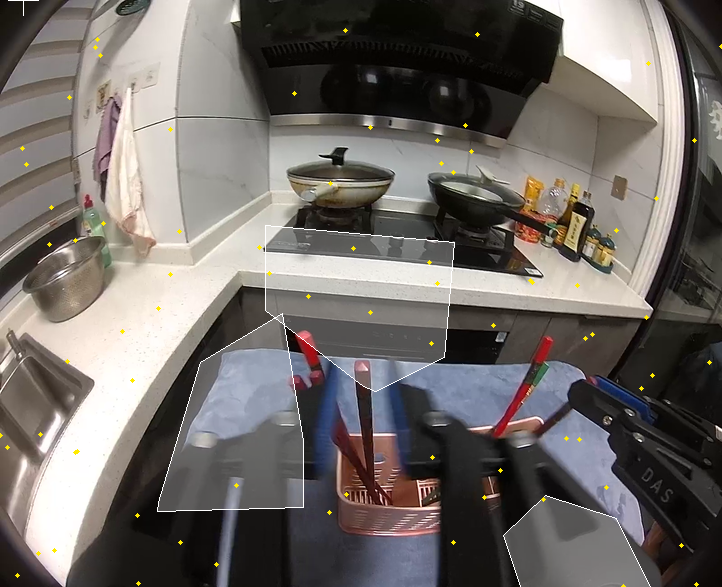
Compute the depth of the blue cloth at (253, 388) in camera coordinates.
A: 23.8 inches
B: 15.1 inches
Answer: B: 15.1 inches
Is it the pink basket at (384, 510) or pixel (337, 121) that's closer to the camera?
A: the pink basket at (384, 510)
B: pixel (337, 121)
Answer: A: the pink basket at (384, 510)
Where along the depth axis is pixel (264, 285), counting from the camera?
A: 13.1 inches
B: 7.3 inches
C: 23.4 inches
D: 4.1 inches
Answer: C: 23.4 inches
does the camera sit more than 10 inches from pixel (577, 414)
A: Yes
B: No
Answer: A: Yes
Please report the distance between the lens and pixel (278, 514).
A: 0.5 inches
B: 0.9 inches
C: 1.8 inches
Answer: C: 1.8 inches
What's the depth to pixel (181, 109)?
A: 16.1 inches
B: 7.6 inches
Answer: A: 16.1 inches
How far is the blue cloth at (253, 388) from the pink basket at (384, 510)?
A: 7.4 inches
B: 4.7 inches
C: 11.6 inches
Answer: C: 11.6 inches
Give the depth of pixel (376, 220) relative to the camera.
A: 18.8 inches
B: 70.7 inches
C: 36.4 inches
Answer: C: 36.4 inches
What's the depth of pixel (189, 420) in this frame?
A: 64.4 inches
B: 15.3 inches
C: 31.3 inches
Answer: B: 15.3 inches
